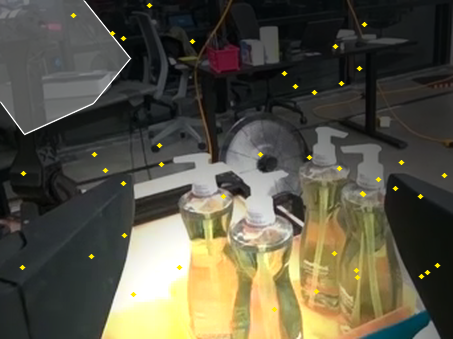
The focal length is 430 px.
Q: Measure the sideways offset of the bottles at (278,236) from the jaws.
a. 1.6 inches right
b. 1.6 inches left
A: a
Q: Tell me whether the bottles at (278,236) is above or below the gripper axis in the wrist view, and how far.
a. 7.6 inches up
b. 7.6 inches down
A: b
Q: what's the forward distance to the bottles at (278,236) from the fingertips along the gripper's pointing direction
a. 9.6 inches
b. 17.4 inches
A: a
